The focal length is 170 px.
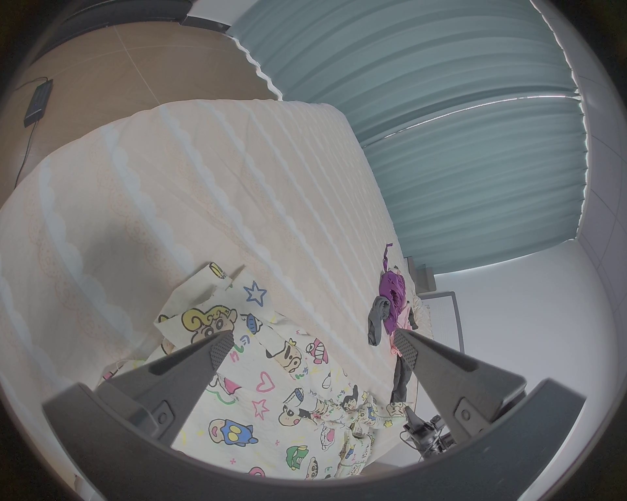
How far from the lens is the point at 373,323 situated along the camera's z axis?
1.414ft

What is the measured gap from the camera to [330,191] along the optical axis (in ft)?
1.362

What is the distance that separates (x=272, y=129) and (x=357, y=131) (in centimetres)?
119.0

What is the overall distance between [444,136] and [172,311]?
1633 mm

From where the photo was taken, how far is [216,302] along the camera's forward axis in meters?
0.118

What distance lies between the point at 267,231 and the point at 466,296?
2.151m

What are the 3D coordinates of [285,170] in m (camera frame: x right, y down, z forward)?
(-0.049, -0.143, 0.283)

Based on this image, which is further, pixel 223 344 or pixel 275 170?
pixel 275 170

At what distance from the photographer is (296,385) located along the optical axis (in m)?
0.168

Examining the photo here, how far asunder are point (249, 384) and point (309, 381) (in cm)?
9.4

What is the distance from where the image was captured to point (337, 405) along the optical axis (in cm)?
24.4

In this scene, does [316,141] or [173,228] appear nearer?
[173,228]

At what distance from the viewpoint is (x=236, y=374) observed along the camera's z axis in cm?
12.1

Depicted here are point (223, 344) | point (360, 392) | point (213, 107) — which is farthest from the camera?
point (360, 392)

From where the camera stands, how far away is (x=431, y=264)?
1839 mm

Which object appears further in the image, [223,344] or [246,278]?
[246,278]

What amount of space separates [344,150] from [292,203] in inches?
20.44

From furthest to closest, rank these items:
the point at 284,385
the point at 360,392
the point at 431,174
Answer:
the point at 431,174
the point at 360,392
the point at 284,385

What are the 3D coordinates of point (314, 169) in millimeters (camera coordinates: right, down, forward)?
(4, -192, 374)

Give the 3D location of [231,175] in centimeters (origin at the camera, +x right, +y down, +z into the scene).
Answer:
(-10.3, -9.5, 19.1)

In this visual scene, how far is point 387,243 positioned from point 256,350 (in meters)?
0.882

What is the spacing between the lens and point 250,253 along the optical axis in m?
0.193

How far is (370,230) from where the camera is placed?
0.638 metres
